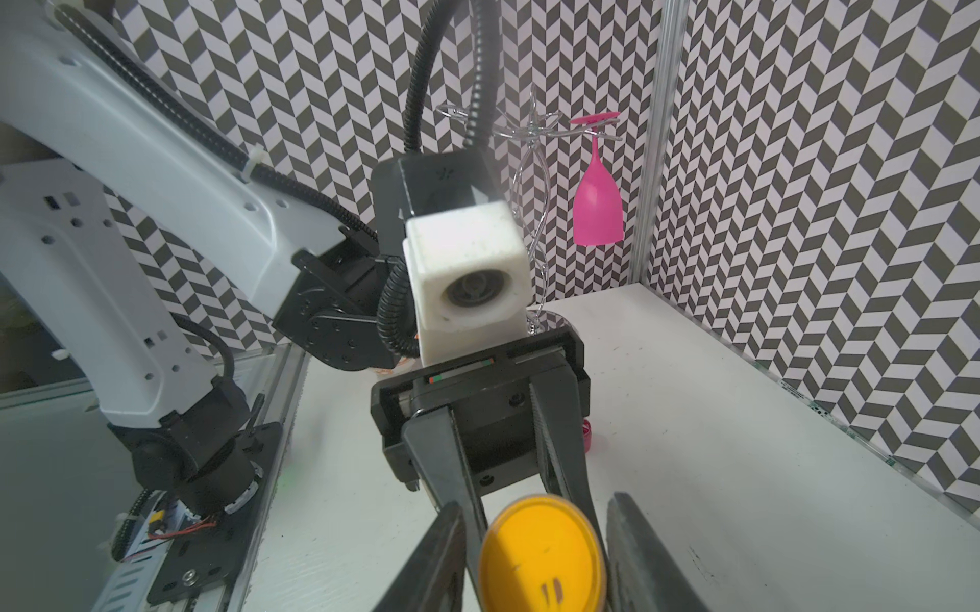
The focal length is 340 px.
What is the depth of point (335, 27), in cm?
47.8
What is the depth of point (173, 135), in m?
0.191
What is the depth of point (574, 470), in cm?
12.9
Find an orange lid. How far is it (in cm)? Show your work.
Location: (540, 550)
Edges: (481, 553), (602, 553)
Size in the image = 602 - 481 = 121 px
Real size ≈ 2.7 cm
Distance from the camera = focal length * real size / size in the image = 340 * 2.7 / 121 = 7.6 cm
